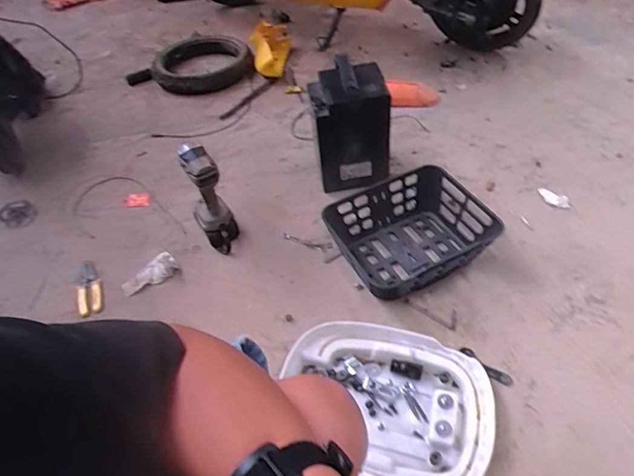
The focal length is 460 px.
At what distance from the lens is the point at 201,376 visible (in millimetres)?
311

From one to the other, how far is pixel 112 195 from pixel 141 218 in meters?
0.12

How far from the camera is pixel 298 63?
1.64m

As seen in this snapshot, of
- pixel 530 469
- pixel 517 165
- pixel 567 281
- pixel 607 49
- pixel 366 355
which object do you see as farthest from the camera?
pixel 607 49

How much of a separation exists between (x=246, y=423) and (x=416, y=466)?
0.56 m

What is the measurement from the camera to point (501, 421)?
0.80m

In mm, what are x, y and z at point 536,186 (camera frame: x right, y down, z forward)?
(582, -137, 1217)

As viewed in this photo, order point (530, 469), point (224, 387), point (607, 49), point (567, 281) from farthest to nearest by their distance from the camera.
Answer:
1. point (607, 49)
2. point (567, 281)
3. point (530, 469)
4. point (224, 387)

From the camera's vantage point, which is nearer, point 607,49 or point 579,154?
point 579,154

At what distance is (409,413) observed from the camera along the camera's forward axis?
80.4cm

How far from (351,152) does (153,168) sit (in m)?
0.56

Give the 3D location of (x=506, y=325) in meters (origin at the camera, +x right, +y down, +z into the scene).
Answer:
(0.383, 0.177, 0.932)

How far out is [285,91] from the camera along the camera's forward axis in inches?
59.84

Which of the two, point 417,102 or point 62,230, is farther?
point 417,102

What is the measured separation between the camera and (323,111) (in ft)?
3.47

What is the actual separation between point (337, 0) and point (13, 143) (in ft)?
3.85

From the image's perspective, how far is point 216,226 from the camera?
1058mm

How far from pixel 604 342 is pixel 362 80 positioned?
2.485ft

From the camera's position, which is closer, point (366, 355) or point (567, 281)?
point (366, 355)

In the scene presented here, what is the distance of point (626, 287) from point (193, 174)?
930mm

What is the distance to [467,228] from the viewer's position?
1.07 metres

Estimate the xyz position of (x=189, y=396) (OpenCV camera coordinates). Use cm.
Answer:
(-8.3, 10.4, 30.1)

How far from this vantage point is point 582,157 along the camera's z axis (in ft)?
4.22
